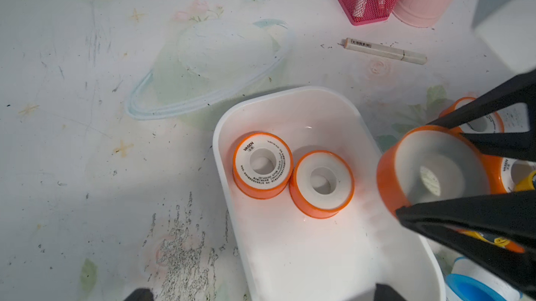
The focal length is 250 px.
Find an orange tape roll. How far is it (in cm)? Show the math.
Location: (323, 181)
Opposite edges: (308, 215), (336, 155)
Size in pixels = sqrt((336 - 308)**2 + (215 - 155)**2) = 66 px
True size ~ 7.4 cm
Depth = focal length * true size / size in pixels = 250 * 7.4 / 66 = 28.0 cm
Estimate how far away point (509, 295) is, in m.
0.23
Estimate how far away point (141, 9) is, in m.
0.41
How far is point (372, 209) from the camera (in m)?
0.29
